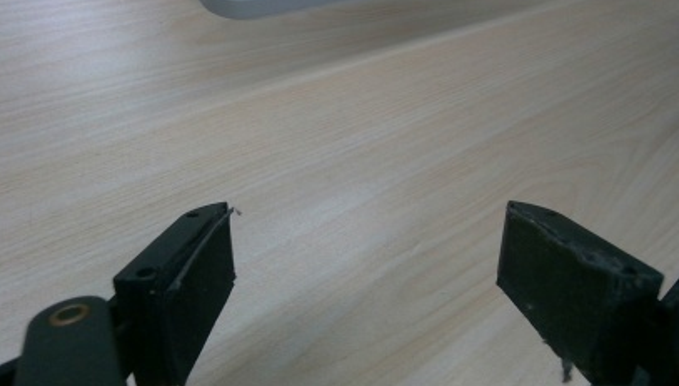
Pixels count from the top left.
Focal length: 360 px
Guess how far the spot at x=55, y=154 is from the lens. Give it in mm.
149 mm.
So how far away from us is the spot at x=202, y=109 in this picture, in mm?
179 mm.
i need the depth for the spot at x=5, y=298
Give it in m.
0.117 m.
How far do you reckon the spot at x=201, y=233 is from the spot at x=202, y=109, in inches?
4.6 in.
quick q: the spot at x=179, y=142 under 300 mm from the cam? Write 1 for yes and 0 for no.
1
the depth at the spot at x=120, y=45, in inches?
7.5 in.
